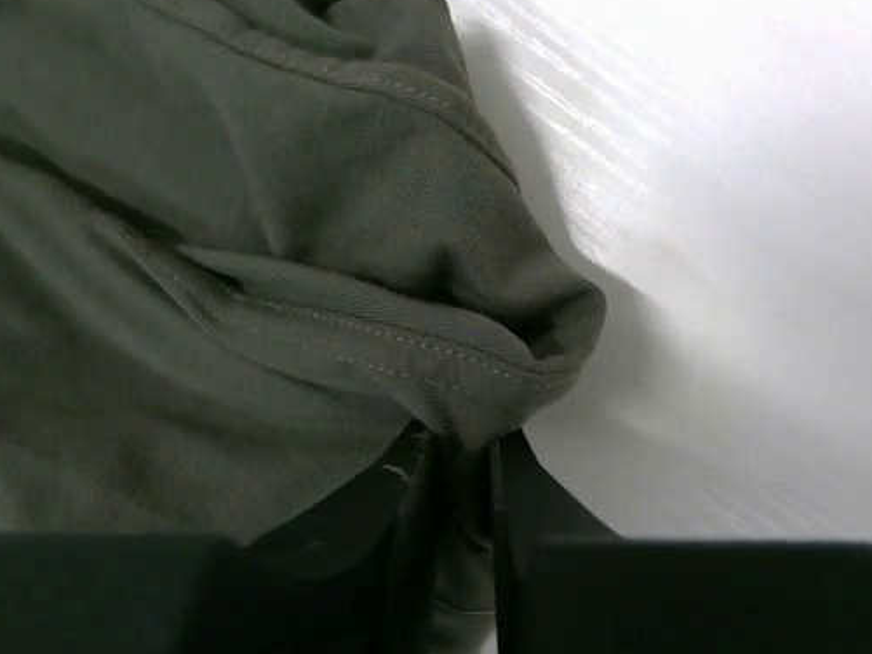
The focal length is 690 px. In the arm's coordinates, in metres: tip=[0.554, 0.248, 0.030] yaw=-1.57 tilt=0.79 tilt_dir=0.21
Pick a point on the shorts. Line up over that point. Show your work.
Shorts: at (481, 380)
Spot straight below the gripper: (477, 410)
Gap right in the image ≈ 0.009 m
Gap up in the image ≈ 0.013 m
Image right, in the arm's axes = (cos(yaw), sin(yaw)) = (cos(-1.57), sin(-1.57)) = (0.001, -1.000)
Image up, in the arm's axes = (-sin(yaw), cos(yaw)) = (1.000, 0.001)
Move = gap right × image right + gap up × image up = 0.009 × (0.001, -1.000) + 0.013 × (1.000, 0.001) = (0.013, -0.009) m
New position = tip + move = (0.554, 0.248) + (0.013, -0.009) = (0.567, 0.239) m
Length of the move = √(0.013² + (-0.009)²) = 0.016 m
Lined up already (within 0.02 m)? 0.016 < 0.02, so yes
